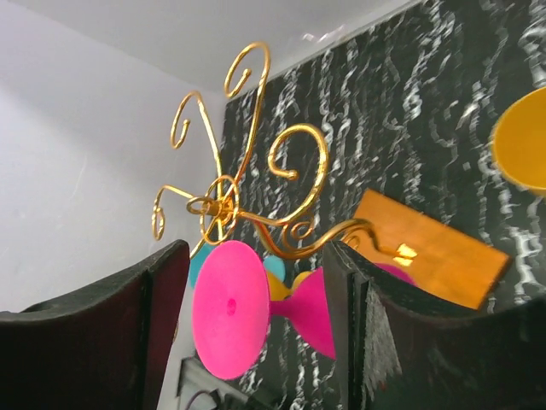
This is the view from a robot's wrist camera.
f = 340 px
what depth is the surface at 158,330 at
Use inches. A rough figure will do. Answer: Around 4 in.
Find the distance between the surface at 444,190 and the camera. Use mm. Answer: Close to 450 mm.
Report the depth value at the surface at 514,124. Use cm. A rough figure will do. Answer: About 26 cm.
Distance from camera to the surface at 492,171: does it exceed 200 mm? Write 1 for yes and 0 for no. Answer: 1
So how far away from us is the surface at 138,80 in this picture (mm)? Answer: Maybe 830 mm.
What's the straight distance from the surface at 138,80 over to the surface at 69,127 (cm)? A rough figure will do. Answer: Looks like 21 cm.
